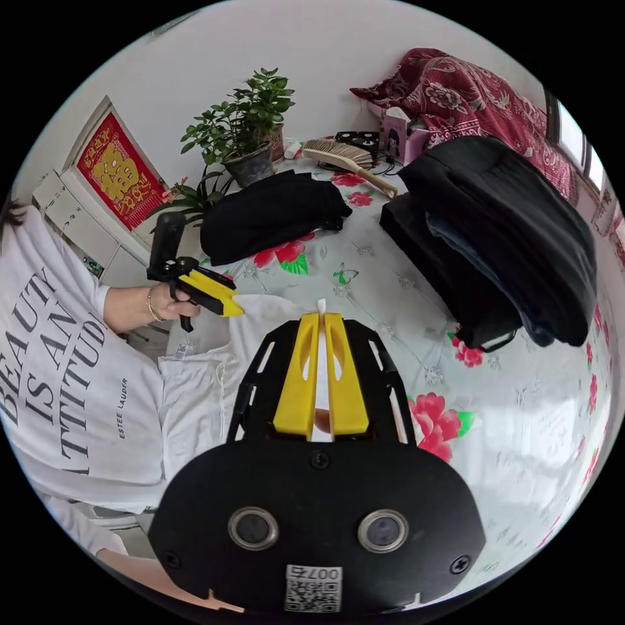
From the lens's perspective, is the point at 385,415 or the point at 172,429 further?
the point at 172,429

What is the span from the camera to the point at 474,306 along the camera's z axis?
0.24 meters

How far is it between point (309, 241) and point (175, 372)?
0.47 meters

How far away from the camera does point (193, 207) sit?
0.93 meters

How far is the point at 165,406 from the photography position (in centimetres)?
33.3

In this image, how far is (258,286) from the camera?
16.64 inches

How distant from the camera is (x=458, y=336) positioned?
27.3 centimetres

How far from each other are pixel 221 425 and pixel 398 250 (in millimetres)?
537

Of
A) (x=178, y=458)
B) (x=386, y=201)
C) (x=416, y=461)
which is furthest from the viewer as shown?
(x=386, y=201)

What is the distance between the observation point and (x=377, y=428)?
5.6 centimetres

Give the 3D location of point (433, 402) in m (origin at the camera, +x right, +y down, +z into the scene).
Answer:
(0.211, 0.140, 0.255)

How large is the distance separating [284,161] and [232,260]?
28.79 inches

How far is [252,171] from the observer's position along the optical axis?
549 millimetres

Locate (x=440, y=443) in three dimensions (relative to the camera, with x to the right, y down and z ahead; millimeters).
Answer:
(222, 210, 223)

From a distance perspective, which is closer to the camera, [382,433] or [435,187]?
[382,433]

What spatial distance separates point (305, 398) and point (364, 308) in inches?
11.91

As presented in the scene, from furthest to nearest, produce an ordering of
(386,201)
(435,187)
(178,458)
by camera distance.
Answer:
1. (386,201)
2. (178,458)
3. (435,187)

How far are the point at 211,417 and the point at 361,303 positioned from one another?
38.5cm

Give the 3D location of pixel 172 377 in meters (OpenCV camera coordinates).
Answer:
(-0.334, 0.139, 0.360)

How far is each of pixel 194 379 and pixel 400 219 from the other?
0.58 metres

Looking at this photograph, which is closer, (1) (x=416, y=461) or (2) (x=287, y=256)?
(1) (x=416, y=461)

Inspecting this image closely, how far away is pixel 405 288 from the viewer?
346 mm

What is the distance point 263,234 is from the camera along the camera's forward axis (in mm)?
421
